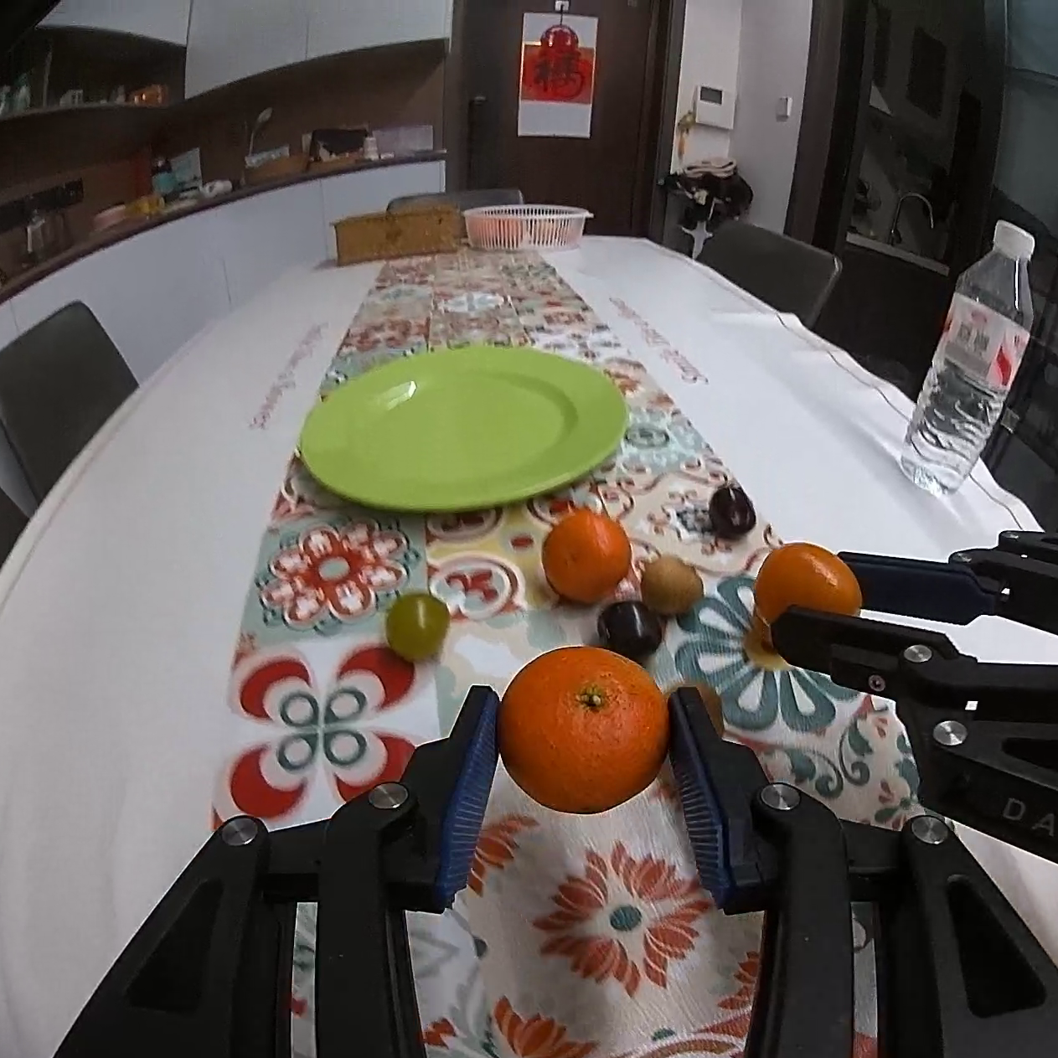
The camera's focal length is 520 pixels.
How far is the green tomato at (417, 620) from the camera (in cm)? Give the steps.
Real size ≈ 2.8 cm
Endpoints: (404, 658), (428, 593)
Size in pixels = √((428 − 404)² + (658 − 593)²) = 69 px
Depth = focal length × real size ÷ size in pixels = 520 × 2.8 ÷ 69 = 21.1 cm
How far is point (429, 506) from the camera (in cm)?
25.0
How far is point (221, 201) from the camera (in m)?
1.165
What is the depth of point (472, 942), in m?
0.131
